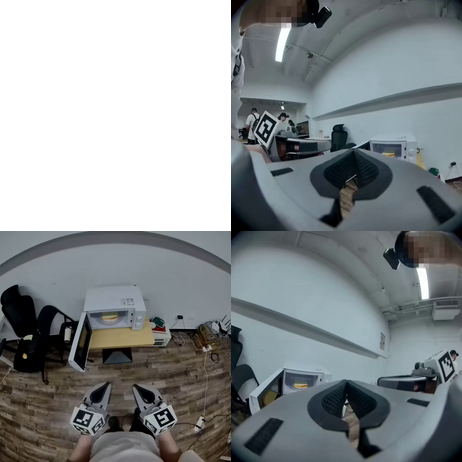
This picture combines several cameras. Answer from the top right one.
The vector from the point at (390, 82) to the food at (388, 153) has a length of 91 cm.
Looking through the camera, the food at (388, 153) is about 56 cm away.
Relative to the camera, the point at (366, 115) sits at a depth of 123 cm.
